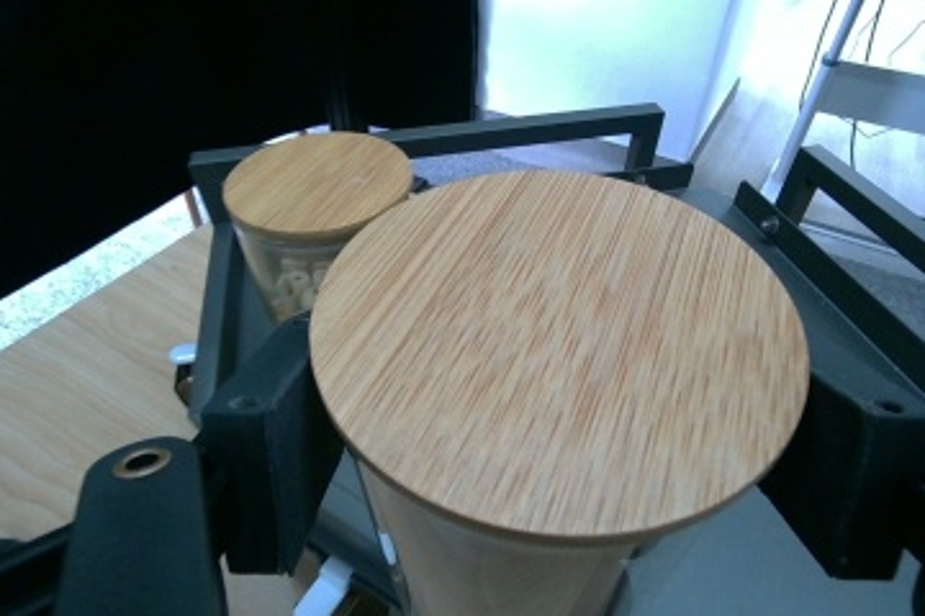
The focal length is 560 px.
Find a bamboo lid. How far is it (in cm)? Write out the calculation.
Pixel: (317, 183)
Edge pixels: (224, 186), (409, 186)
Apparent size = 409 - 224 = 185 px
Physical size ≈ 6.2 cm
Depth = focal length * physical size / apparent size = 560 * 6.2 / 185 = 18.8 cm
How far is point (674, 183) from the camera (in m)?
0.330
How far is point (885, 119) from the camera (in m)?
1.564
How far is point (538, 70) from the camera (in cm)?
188.4
